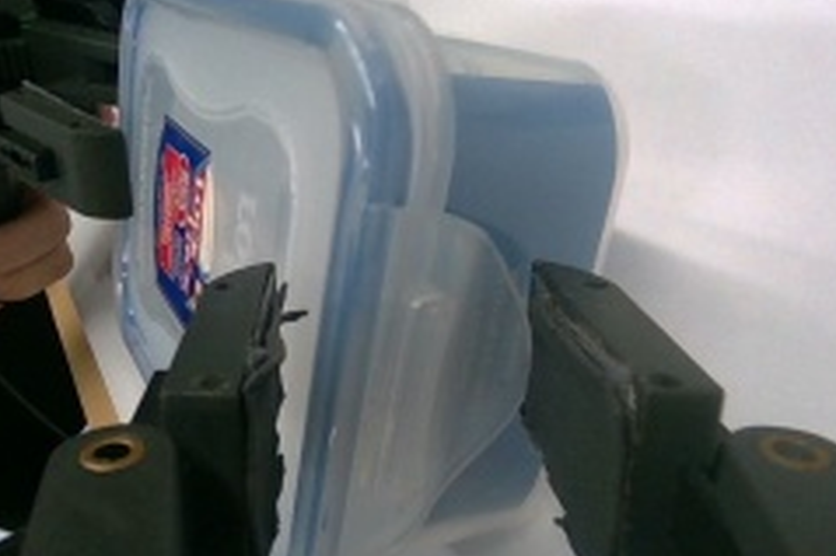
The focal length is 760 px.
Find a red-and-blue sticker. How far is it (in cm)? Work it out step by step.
Position in the image: (180, 215)
Opposite edges: (181, 127), (181, 319)
Size in pixels = 319 - 127 = 192 px
Real size ≈ 4.3 cm
Depth = focal length · real size / size in pixels = 760 · 4.3 / 192 = 17.0 cm
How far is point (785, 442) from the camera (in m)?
0.069
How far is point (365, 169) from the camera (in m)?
0.081
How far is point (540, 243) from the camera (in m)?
0.102
